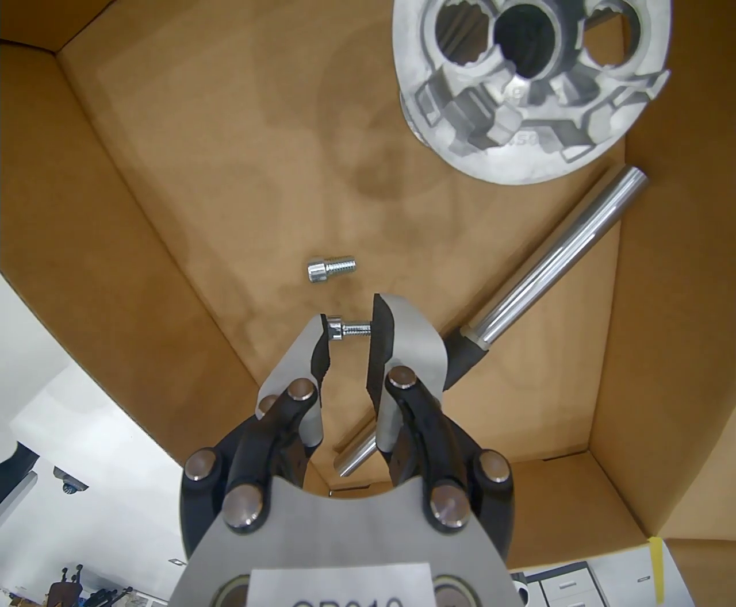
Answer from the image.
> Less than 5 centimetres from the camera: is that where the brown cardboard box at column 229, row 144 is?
Nope
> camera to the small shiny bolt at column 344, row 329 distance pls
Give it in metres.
Around 0.138 metres.
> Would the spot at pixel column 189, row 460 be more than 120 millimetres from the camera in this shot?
Nope
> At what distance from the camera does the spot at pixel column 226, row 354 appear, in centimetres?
It's roughly 15.4 centimetres from the lens.
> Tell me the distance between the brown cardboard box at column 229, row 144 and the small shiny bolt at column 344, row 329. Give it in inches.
Best guess: 3.7 inches.
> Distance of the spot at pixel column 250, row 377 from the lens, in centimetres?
The depth is 16.9 centimetres.
